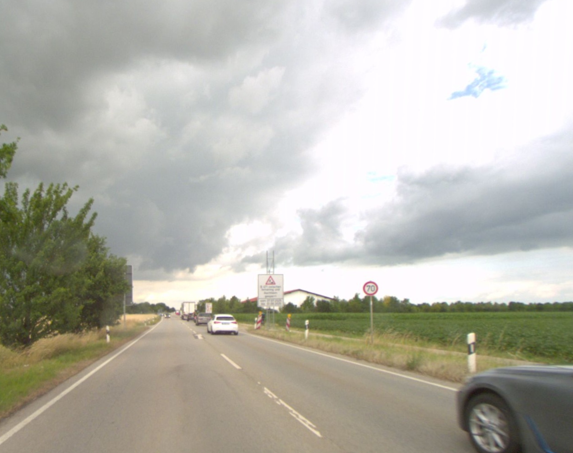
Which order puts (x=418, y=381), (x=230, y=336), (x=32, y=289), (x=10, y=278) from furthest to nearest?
(x=230, y=336)
(x=10, y=278)
(x=32, y=289)
(x=418, y=381)

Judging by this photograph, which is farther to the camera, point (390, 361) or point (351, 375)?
point (390, 361)

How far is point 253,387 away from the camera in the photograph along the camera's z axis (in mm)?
8698

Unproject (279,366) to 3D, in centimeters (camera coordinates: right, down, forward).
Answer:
(-15, 411, 1238)

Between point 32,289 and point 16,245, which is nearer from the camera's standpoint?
point 32,289

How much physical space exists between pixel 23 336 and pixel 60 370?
163 inches

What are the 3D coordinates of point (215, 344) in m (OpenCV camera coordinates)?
(-3.33, 5.64, 19.93)

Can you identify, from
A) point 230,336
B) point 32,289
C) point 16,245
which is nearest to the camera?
point 32,289

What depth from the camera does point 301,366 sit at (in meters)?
12.6

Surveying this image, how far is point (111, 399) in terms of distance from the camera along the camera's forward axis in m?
7.06

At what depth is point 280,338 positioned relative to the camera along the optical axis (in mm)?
24110

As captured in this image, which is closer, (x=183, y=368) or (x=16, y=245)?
(x=183, y=368)

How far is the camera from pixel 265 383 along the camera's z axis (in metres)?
9.24

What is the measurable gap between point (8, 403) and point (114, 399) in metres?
1.94

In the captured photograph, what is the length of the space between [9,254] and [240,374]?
378 inches

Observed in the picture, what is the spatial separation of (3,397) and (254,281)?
26301 millimetres

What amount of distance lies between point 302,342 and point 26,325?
1234 centimetres

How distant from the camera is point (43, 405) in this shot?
631 cm

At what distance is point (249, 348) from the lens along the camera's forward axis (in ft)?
58.8

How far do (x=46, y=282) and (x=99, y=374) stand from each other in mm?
6155

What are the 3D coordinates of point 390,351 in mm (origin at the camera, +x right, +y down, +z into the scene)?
(3792, 4706, 16800)

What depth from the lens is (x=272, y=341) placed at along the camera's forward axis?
23087 millimetres

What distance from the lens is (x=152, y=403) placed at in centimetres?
683
